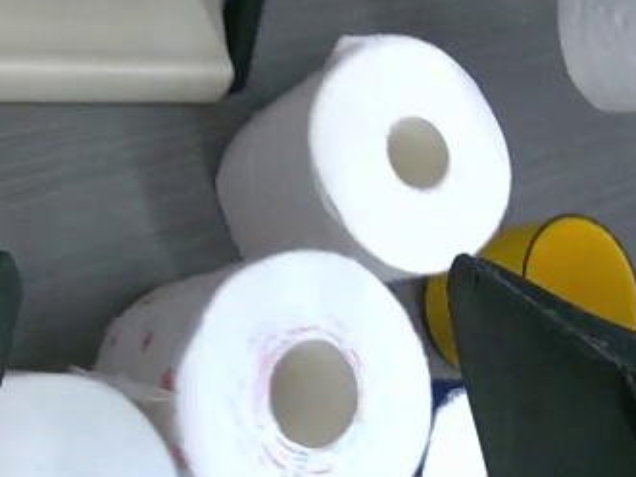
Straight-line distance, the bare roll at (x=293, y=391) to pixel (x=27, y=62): 19.3 centimeters.
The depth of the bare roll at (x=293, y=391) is 28.1 centimeters.
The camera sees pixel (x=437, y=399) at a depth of 32.2 centimeters.
